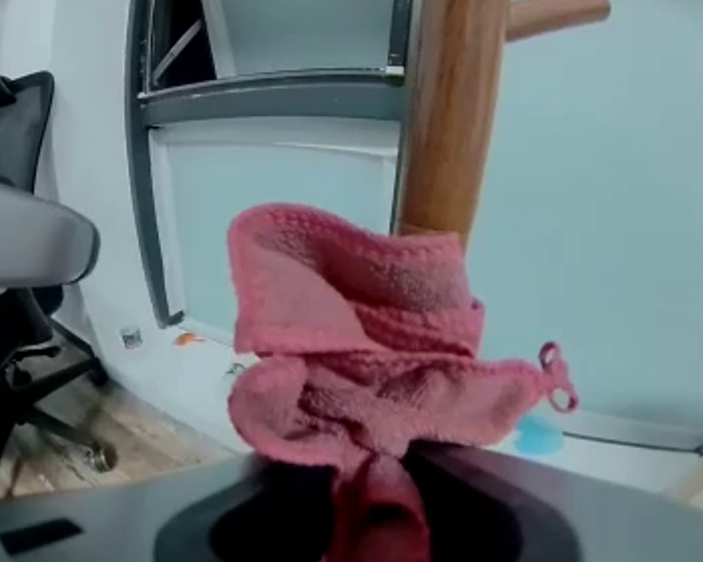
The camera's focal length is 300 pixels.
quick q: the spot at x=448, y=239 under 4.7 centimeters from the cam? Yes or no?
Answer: No
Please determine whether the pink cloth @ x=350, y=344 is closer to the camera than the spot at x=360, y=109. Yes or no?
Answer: Yes
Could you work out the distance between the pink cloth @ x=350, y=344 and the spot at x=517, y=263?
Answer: That's roughly 646 millimeters.
